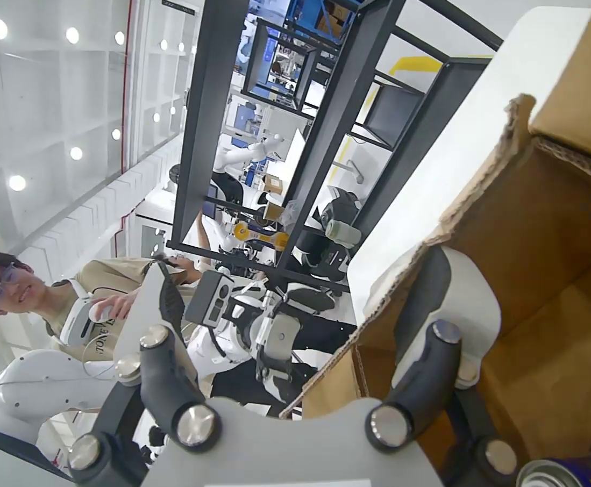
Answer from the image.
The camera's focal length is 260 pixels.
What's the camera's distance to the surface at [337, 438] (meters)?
0.058 m
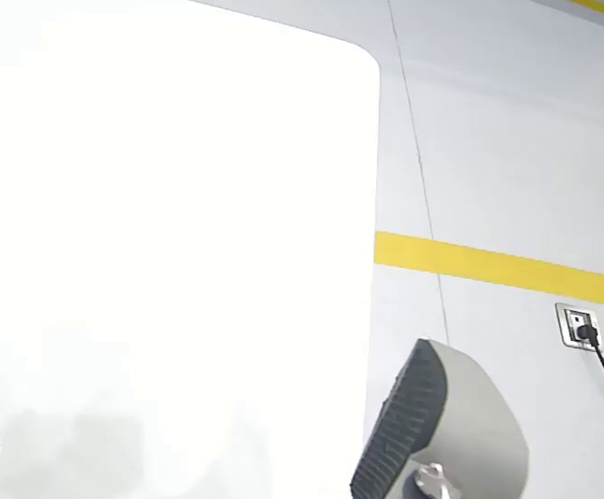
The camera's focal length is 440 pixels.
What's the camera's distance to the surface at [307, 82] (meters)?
0.386 m
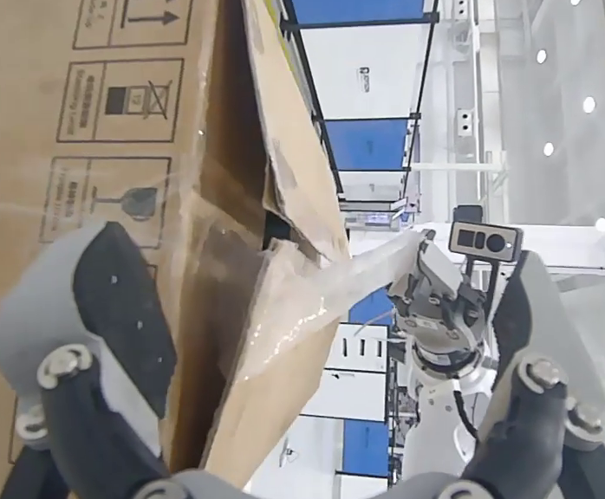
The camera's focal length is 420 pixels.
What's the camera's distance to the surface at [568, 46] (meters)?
5.814 m
